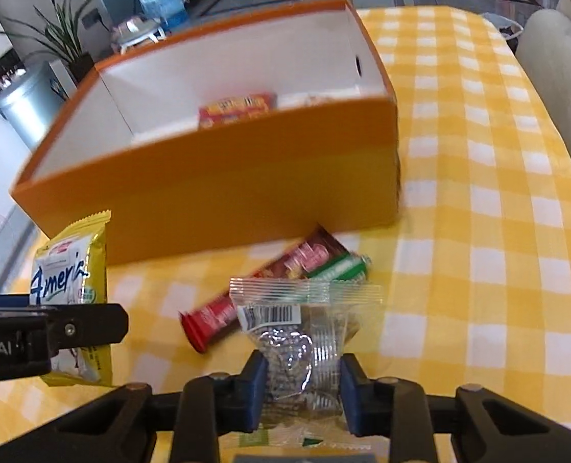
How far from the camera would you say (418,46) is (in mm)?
465

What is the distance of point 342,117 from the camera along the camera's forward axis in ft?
0.687

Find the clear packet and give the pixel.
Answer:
(306, 336)

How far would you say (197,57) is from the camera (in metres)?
0.382

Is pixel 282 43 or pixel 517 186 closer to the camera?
pixel 517 186

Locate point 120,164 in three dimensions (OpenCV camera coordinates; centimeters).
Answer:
(-10.8, -4.5, 23.2)

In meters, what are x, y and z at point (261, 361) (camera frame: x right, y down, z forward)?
(-0.008, 0.044, 0.124)

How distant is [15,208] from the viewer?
125.8 centimetres

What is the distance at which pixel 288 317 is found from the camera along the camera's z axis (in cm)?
14.3

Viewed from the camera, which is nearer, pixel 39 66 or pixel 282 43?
pixel 282 43

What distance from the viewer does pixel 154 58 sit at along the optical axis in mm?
379

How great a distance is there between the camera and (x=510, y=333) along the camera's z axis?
0.208 m

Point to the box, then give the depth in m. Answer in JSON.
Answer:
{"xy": [219, 193], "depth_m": 0.256}

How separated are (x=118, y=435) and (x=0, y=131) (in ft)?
5.342

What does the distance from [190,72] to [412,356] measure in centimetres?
36.4

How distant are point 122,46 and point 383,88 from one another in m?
1.915

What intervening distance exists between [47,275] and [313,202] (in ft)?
0.572

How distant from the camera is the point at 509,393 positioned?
18.5 centimetres

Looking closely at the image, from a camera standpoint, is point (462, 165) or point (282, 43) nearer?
point (462, 165)
